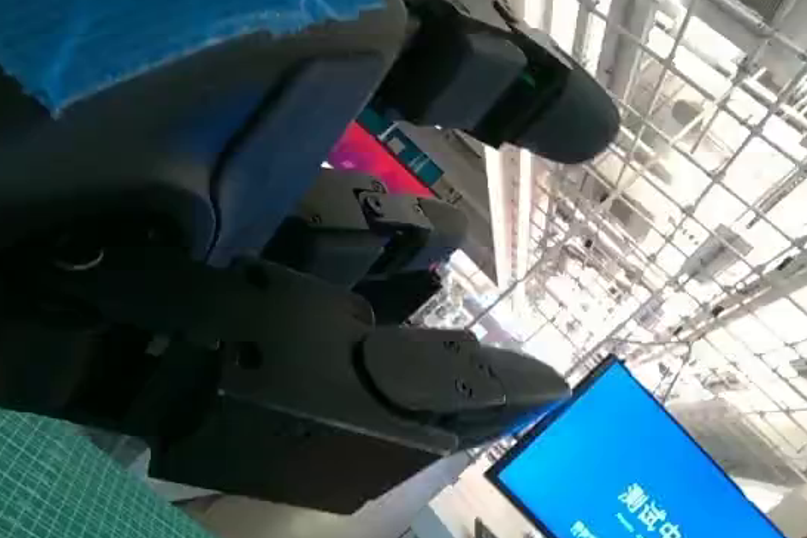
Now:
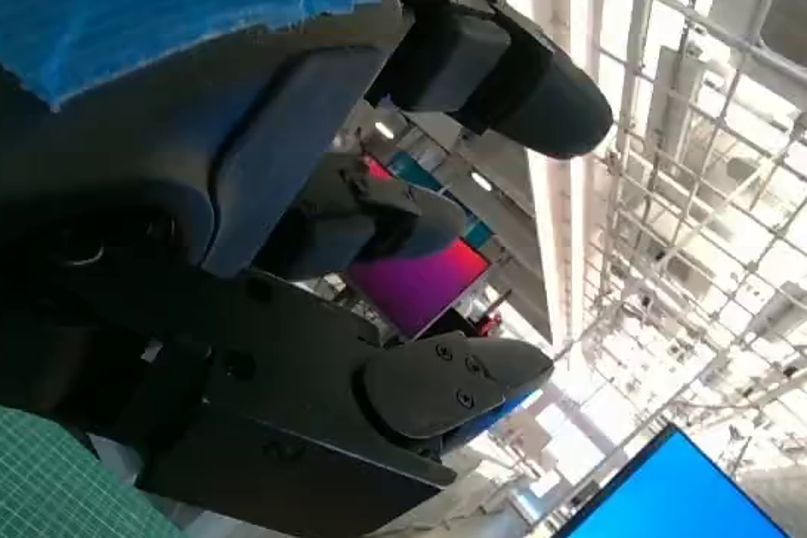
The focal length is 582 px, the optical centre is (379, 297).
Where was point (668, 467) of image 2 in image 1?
[606, 398]
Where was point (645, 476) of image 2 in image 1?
[583, 407]
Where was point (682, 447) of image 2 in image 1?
[620, 379]
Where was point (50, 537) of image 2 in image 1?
out of view
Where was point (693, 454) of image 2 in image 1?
[631, 385]
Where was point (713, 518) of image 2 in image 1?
[645, 443]
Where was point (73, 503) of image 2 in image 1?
out of view
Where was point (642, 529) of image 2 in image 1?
[579, 455]
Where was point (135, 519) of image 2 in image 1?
[59, 447]
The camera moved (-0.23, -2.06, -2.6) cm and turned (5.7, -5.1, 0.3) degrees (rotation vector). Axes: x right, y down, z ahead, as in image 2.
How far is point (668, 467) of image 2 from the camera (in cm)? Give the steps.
Match in image 1: (606, 398)
Lens distortion: small
Without the rotation = (606, 398) rotated by (-5.7, 5.1, -0.3) degrees = (675, 463)
Disparity in x = 675 - 668 = 7 px, too small to triangulate
Estimated depth ≈ 105.0 cm
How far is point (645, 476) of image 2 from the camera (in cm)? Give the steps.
Match in image 1: (583, 407)
Lens distortion: small
Without the rotation = (583, 407) rotated by (-5.7, 5.1, -0.3) degrees = (650, 472)
Disparity in x = 650 - 645 = 5 px, too small to triangulate
Estimated depth ≈ 104.7 cm
